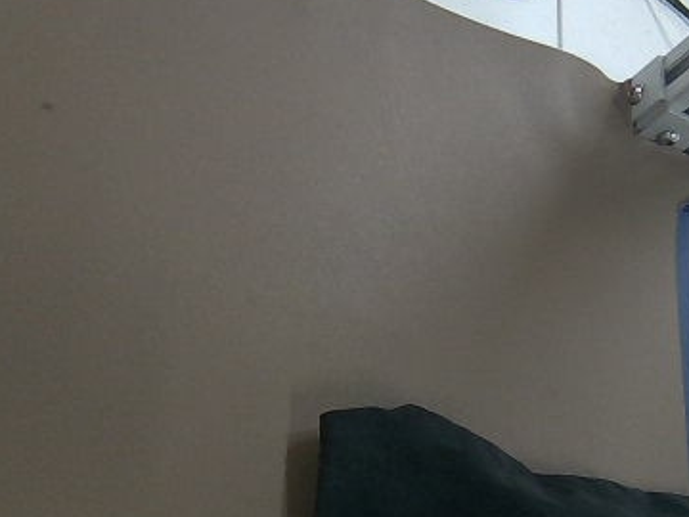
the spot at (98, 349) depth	27.9 cm
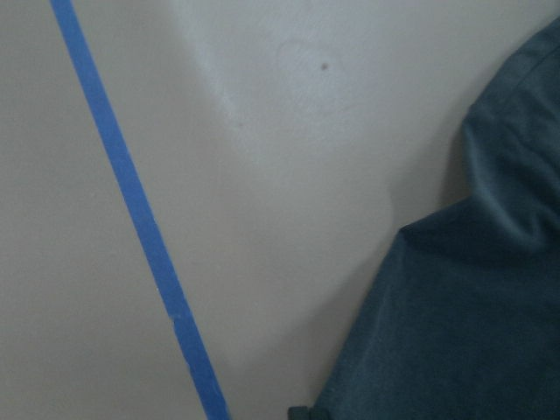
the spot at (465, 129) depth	23.3 cm
